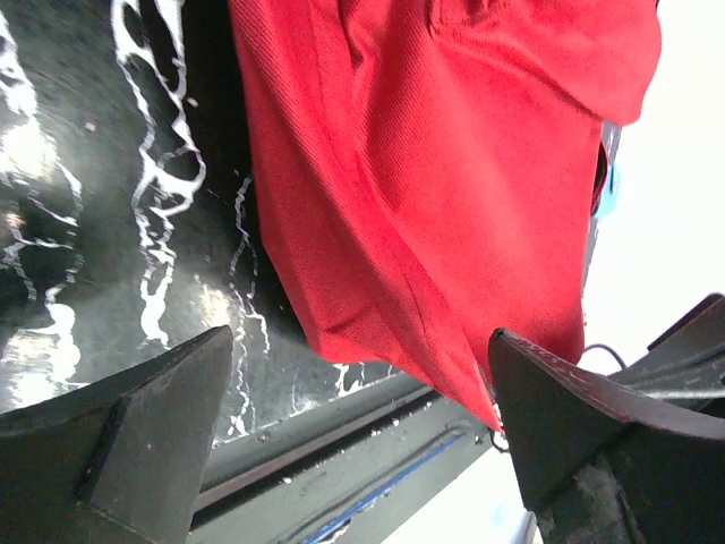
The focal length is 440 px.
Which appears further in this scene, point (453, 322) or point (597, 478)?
point (453, 322)

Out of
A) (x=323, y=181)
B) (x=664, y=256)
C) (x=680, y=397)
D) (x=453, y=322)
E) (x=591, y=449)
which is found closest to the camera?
(x=591, y=449)

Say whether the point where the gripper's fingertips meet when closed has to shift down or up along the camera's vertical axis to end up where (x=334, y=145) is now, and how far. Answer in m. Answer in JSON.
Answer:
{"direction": "up", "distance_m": 0.067}

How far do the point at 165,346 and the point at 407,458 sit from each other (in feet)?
0.885

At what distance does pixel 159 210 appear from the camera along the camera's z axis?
0.571 feet

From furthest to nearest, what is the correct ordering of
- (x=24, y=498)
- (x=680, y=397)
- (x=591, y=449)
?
1. (x=680, y=397)
2. (x=591, y=449)
3. (x=24, y=498)

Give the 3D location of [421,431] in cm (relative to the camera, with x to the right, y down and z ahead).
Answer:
(5.3, 14.1, 40.1)

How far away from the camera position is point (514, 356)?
12.3 cm

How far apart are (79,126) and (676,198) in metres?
0.809

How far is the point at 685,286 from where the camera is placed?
2.284ft

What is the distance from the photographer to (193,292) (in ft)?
0.637

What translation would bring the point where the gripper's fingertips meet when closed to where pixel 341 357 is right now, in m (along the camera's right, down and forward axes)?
(-0.009, 0.021, 0.071)

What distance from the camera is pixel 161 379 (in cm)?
9.7

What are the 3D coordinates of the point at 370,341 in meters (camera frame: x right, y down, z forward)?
(0.003, 0.029, 0.196)

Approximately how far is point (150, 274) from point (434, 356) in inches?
4.65

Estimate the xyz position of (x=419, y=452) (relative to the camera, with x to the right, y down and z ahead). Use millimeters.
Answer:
(51, 163, 406)

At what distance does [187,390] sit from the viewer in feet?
0.364

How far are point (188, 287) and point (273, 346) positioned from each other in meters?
0.064

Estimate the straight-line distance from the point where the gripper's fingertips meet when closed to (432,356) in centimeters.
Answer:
3.7

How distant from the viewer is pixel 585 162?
10.49 inches

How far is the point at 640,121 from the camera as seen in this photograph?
2.342 feet

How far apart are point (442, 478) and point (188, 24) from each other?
1.466 feet

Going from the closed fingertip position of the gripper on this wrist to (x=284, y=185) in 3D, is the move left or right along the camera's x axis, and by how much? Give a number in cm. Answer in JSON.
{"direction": "left", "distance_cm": 2.7}

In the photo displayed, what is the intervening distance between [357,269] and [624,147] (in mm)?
720

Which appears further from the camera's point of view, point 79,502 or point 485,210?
point 485,210

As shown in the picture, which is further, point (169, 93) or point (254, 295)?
point (254, 295)

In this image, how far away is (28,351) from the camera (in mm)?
151
